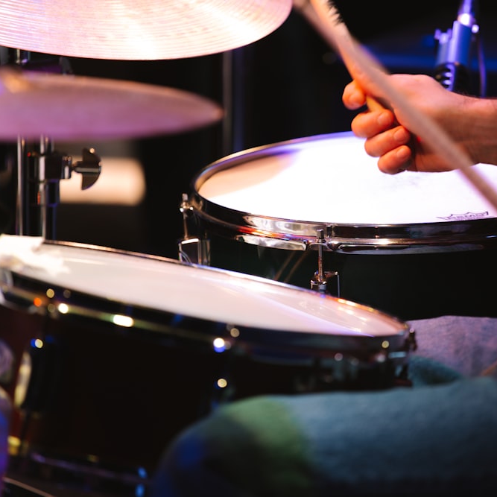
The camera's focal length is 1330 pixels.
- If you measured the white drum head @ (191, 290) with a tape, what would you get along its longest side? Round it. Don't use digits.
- Thirty-five centimetres
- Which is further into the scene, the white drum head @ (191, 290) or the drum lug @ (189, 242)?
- The drum lug
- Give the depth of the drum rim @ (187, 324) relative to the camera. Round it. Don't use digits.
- One hundred two centimetres
